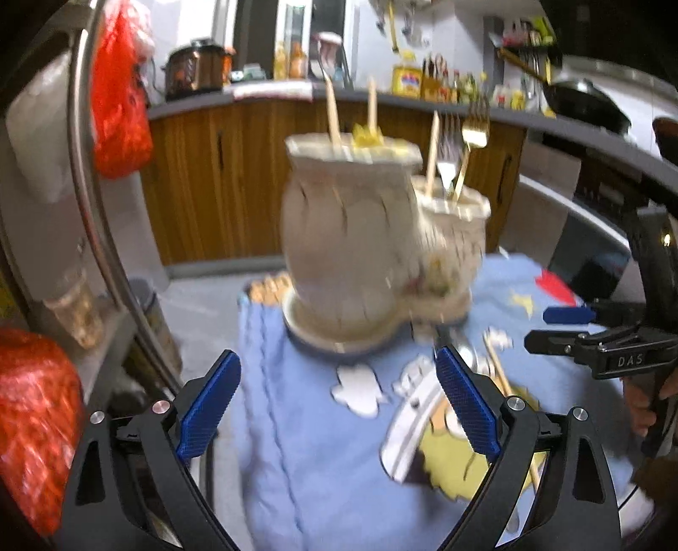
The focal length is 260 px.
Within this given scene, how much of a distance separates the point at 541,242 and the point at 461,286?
1.693 feet

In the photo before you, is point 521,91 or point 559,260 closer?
point 559,260

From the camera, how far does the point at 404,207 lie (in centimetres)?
14.2

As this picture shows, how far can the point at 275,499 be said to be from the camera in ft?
0.345

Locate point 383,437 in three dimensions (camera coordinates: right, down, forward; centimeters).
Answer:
(2.9, 10.2, 14.7)

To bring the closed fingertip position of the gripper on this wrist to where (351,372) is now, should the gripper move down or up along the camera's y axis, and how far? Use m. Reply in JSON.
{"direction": "down", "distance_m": 0.035}

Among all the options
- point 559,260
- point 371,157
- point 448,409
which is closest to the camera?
point 371,157

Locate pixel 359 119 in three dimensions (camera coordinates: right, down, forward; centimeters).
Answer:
(7.1, -58.9, 82.6)

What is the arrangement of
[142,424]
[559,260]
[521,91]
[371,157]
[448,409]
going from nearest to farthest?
[142,424], [371,157], [448,409], [559,260], [521,91]

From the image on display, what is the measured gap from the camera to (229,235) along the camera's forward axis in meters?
1.003

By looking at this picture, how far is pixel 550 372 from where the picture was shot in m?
0.180

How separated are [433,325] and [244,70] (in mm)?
1588

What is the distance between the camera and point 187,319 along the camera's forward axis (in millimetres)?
888

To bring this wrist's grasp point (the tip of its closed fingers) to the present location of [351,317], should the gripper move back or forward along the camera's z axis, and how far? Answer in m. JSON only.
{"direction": "forward", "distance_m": 0.046}

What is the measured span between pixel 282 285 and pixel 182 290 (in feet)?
3.312

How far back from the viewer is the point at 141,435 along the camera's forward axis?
0.158 feet

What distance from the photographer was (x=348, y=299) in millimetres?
162

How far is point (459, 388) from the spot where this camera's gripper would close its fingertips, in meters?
0.064

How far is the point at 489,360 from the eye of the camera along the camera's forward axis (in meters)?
0.200

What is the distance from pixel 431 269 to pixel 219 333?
2.812 feet

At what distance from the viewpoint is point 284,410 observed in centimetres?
15.6

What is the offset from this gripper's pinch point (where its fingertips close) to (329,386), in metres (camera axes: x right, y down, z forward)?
(-0.007, 0.042, 0.049)

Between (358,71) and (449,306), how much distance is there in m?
1.453

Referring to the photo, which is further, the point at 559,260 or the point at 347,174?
the point at 559,260

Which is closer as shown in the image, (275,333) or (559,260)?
(275,333)

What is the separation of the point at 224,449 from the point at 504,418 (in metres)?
0.692

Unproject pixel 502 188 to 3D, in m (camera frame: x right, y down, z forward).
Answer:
(0.465, -0.263, 0.609)
